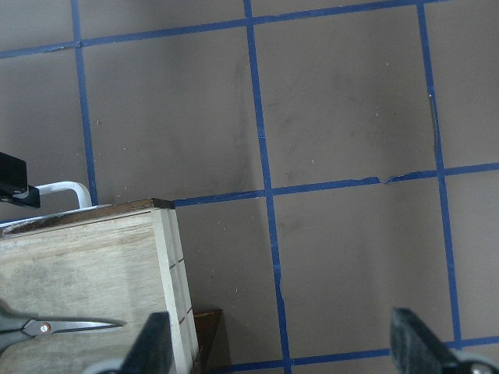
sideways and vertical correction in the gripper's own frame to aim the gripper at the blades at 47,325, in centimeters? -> 22.3 centimeters to the left; 10.4 centimeters down
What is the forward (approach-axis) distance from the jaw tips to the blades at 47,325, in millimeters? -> 197 millimeters
